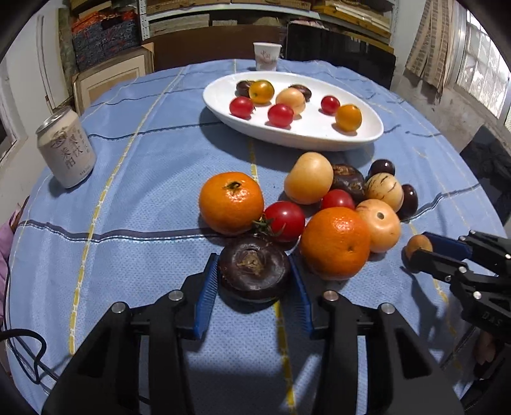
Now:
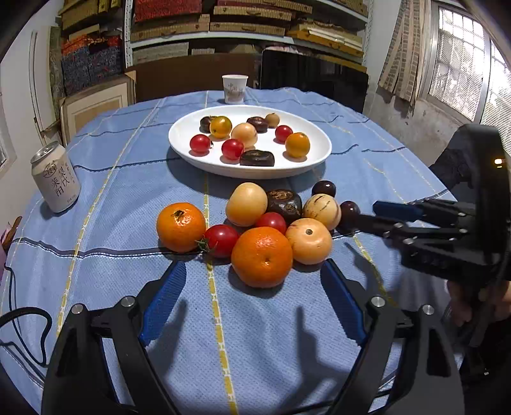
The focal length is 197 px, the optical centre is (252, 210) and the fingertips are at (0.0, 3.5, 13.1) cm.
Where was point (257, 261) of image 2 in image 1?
[340, 250]
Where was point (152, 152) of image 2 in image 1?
[181, 117]
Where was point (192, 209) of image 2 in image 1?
[249, 181]
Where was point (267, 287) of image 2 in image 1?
[342, 280]
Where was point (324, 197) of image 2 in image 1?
[389, 177]
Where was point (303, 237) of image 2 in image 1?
[375, 222]
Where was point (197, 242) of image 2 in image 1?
[256, 223]
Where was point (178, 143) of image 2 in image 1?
[216, 105]
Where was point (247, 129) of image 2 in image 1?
[294, 95]
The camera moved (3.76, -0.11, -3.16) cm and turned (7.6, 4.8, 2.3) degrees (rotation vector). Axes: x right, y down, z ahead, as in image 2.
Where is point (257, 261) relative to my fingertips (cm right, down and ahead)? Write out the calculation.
Same point in image 1: (340, 250)
Lens distortion: too large to triangulate
Depth by eye ≈ 13.0 cm
Right of the camera = (x - centre x) × depth / focal length = (257 - 252) × 13.0 / 197 = 0.3 cm
Down from the camera = (y - centre y) × depth / focal length = (261 - 210) × 13.0 / 197 = 3.4 cm
Offset = (right, down, depth) - fingertips = (0.3, 3.4, 13.0) - (0.0, 3.5, 13.1) = (0.3, -0.1, -0.1) cm
Between the fingers? yes
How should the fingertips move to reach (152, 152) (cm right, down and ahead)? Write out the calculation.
Same point in image 1: (181, 117)
Lens distortion: too large to triangulate
Depth by eye ≈ 28.8 cm
Right of the camera ≈ -16.7 cm
Down from the camera ≈ -9.7 cm
Offset = (right, down, depth) - fingertips = (-16.7, -9.7, 28.8) - (0.0, 3.5, 13.1) = (-16.7, -13.2, 15.7) cm
Between the fingers? no
